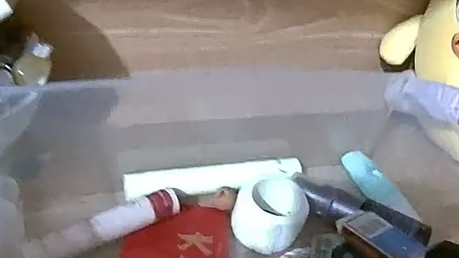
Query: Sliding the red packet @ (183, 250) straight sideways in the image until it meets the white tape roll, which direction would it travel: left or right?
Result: Right
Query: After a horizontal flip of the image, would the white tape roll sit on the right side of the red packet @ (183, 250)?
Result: No
